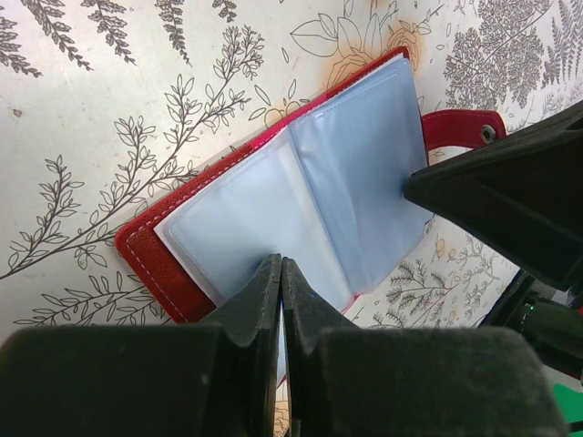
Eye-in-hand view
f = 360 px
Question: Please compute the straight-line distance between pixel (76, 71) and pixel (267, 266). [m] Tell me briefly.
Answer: roughly 0.083 metres

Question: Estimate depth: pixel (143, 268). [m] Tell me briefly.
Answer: Pixel (143, 268) sits about 0.118 metres away.

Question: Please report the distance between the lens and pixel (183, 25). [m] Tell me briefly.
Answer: Pixel (183, 25) sits about 0.114 metres away.

